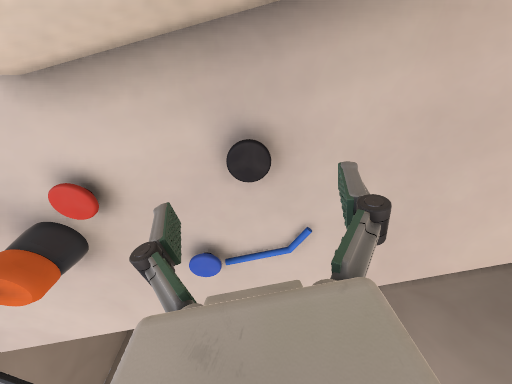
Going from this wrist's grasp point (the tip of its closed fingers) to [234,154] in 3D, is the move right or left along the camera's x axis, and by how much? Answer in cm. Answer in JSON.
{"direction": "left", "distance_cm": 2.4}

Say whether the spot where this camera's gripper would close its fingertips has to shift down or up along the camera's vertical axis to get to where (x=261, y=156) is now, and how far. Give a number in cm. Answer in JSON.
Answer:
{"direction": "up", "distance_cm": 4.5}

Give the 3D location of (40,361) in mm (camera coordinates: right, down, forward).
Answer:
(-1503, 1182, 1308)

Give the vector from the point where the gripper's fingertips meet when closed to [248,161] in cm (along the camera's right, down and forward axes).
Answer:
(-0.8, -3.9, 7.0)

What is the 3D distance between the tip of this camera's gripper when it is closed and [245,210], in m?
0.145

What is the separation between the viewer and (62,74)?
19.7 cm

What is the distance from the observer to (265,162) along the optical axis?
23.0 centimetres

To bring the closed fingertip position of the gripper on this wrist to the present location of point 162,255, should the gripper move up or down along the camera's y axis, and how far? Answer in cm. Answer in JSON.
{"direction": "down", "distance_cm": 3.6}

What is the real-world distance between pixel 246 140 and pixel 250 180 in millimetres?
51

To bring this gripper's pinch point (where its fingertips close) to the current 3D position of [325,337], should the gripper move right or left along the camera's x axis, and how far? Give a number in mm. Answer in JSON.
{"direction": "right", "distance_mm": 18}

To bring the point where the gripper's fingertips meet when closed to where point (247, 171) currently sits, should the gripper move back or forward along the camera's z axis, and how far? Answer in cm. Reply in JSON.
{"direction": "forward", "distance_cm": 7.7}

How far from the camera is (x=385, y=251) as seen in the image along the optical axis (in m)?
0.369

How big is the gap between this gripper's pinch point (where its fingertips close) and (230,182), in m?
0.121

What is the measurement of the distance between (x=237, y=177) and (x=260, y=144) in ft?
0.167

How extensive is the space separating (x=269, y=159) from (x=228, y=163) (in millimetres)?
50

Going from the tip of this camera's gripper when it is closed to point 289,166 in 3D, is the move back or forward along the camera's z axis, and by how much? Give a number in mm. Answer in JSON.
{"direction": "forward", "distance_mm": 106}

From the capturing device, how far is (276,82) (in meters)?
0.211

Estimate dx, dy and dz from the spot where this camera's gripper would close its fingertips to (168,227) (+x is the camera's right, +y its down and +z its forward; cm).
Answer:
(-5.9, 2.2, -2.8)

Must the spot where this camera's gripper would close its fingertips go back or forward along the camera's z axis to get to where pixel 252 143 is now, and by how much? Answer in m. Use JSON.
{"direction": "forward", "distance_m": 0.059}

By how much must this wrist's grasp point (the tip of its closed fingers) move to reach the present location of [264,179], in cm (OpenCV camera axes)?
(1.4, -2.0, 11.5)
